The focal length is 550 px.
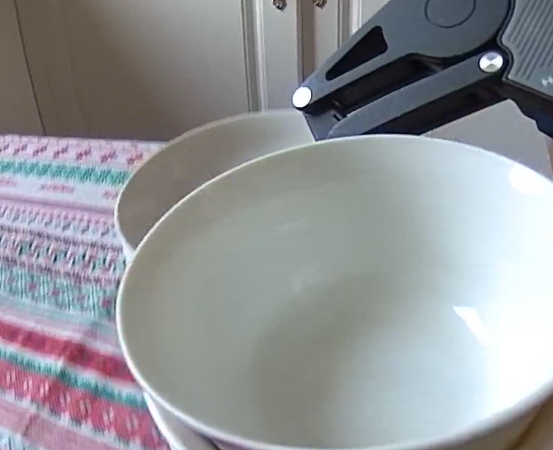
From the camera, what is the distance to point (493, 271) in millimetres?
139

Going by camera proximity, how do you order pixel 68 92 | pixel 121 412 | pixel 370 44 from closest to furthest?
pixel 370 44 < pixel 121 412 < pixel 68 92

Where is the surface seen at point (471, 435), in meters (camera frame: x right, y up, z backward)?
(0.030, -0.032, -0.077)

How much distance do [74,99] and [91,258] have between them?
0.888 metres

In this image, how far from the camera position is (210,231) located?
0.149 m

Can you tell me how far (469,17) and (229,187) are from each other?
0.094 meters

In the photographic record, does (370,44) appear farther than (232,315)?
Yes

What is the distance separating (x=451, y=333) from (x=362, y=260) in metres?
0.034

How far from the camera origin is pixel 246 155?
377 mm

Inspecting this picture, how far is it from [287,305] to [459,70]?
9.0 centimetres

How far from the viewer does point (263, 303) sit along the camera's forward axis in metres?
0.150

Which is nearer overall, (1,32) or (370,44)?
(370,44)

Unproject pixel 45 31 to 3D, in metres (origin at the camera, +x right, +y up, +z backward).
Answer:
(-0.496, 0.424, -1.040)

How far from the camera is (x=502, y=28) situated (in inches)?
6.10

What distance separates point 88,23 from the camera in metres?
0.992

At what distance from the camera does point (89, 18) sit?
98.5 centimetres

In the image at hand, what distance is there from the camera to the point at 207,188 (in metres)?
0.153

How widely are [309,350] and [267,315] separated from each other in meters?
0.015

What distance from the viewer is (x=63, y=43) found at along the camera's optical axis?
104.3cm

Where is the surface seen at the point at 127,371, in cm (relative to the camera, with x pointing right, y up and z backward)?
(-7.7, -7.1, -26.5)

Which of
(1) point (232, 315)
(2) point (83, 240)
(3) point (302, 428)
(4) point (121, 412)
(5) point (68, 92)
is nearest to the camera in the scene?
(3) point (302, 428)

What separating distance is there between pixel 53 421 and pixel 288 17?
2.439 ft

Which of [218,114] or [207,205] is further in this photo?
[218,114]
